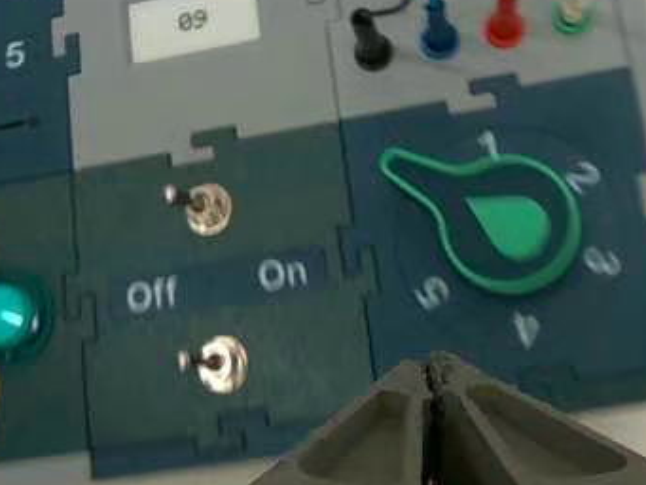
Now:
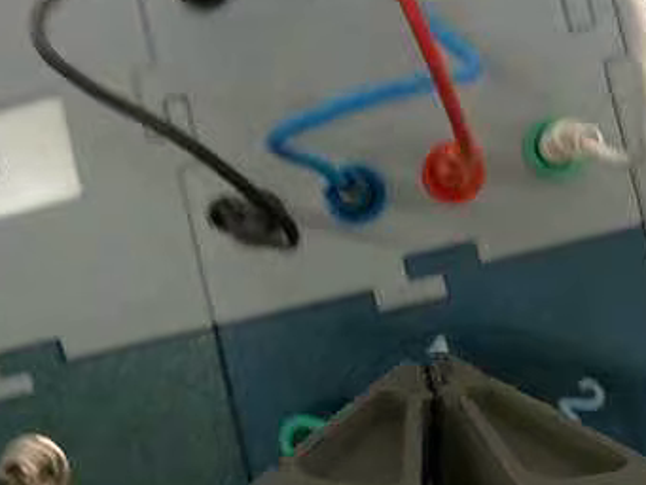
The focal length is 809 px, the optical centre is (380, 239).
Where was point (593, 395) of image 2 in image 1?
[590, 172]
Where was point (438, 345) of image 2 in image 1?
[486, 139]
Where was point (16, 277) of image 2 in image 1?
[211, 86]
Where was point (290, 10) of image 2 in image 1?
out of view
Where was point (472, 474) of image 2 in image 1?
on the gripper
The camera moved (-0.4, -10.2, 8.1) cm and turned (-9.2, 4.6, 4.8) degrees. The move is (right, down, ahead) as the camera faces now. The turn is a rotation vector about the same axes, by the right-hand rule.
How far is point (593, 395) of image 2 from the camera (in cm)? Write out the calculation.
Match in image 1: (590, 172)
Lens distortion: small
Without the rotation = (590, 172) rotated by (9.2, -4.6, -4.8) degrees = (515, 26)
Parallax in y = 26 - 395 = -369 px
Pixels from centre = 26 - 239 = -213 px
Depth = (focal length × move down - pixels from centre × move ahead) / parallax = (809 × (-10.2) - (-213) × 8.1) / (-369) = (-8251.8 - (-1725.3)) / (-369) = -6526.5 / (-369) = 17.7 cm
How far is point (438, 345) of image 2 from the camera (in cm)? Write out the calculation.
Match in image 1: (486, 139)
Lens distortion: small
Without the rotation = (486, 139) rotated by (9.2, -4.6, -4.8) degrees = (408, -2)
Parallax in y = -2 - 345 = -347 px
Pixels from centre = -2 - 239 = -241 px
Depth = (focal length × move down - pixels from centre × move ahead) / parallax = (809 × (-10.2) - (-241) × 8.1) / (-347) = (-8251.8 - (-1952.1)) / (-347) = -6299.7 / (-347) = 18.2 cm
